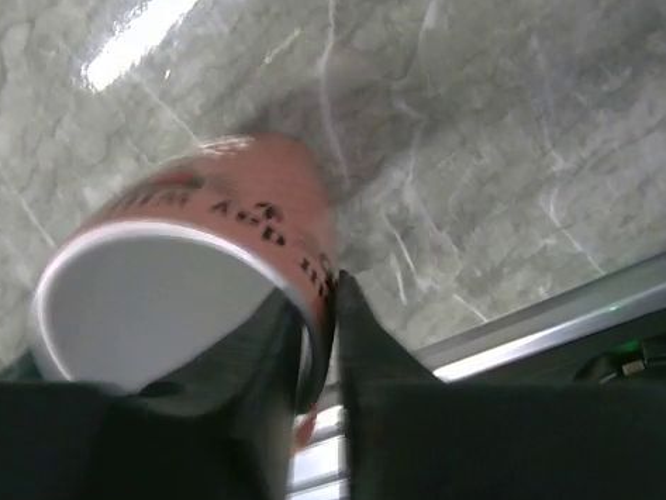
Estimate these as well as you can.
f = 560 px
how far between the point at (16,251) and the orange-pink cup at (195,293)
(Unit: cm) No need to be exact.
14 cm
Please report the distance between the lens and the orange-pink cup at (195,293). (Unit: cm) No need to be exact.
16 cm
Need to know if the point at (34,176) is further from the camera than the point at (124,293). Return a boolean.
True
